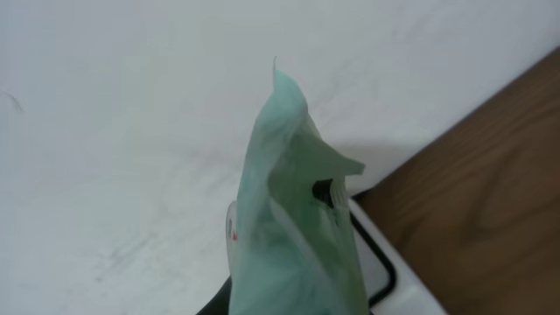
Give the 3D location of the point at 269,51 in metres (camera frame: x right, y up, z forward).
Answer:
(-0.010, 0.083, 0.221)

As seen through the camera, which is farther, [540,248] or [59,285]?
[59,285]

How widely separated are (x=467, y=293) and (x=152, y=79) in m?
0.30

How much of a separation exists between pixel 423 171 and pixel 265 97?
208mm

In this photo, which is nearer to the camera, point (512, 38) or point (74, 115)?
point (74, 115)

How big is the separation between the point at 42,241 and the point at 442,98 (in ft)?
1.37

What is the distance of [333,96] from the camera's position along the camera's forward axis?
0.27 m

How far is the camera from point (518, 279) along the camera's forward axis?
0.735 ft

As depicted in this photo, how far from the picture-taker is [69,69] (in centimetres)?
18.2

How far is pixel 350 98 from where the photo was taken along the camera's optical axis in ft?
0.90

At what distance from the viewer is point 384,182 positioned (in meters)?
0.35

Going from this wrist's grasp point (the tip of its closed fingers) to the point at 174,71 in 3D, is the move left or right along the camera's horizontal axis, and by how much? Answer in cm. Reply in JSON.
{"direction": "left", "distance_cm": 7.7}

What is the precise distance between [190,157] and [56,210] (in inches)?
4.62

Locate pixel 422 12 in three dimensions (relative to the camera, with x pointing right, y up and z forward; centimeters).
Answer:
(12.4, 12.9, 25.0)

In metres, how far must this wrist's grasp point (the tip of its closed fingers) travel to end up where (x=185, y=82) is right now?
0.16

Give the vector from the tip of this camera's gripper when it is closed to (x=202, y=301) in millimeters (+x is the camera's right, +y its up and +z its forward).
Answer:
(-103, -155, 275)

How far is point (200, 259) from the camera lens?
12.86 inches

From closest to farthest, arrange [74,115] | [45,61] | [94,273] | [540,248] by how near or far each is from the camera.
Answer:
[45,61], [74,115], [540,248], [94,273]

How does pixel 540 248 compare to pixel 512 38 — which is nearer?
pixel 540 248

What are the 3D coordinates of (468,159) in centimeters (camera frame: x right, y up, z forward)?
(20.2, -0.2, 30.6)

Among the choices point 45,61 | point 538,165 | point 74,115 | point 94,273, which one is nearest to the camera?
point 45,61

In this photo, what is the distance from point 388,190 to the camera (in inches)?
13.25

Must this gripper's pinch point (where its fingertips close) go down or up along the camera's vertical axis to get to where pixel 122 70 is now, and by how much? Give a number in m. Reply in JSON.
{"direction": "up", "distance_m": 0.094}

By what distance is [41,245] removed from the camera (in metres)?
0.25

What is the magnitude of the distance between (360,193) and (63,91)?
12.20 inches

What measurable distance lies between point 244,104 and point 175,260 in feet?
0.64

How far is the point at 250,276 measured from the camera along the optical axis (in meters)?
0.07
